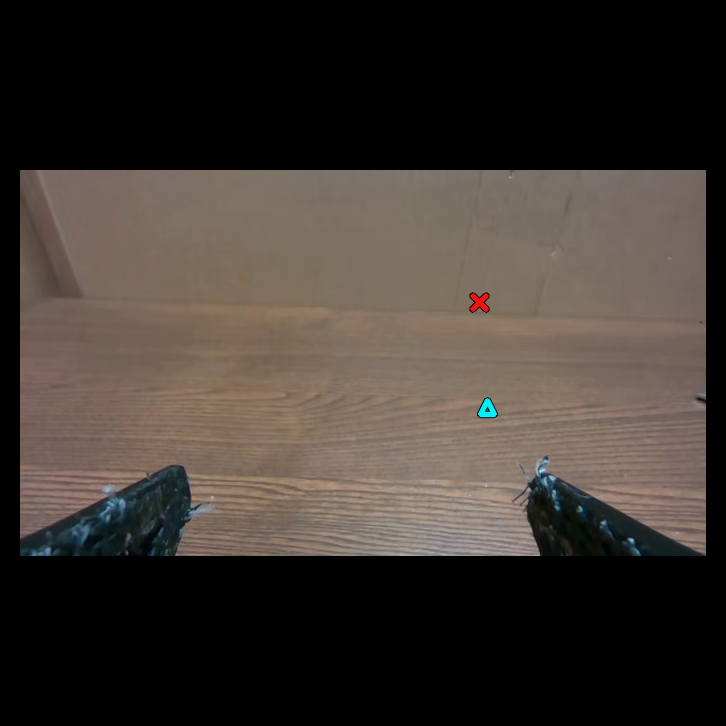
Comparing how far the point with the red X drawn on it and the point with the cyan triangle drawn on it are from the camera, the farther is the point with the red X drawn on it.
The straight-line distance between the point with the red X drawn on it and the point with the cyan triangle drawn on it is 11.1 inches.
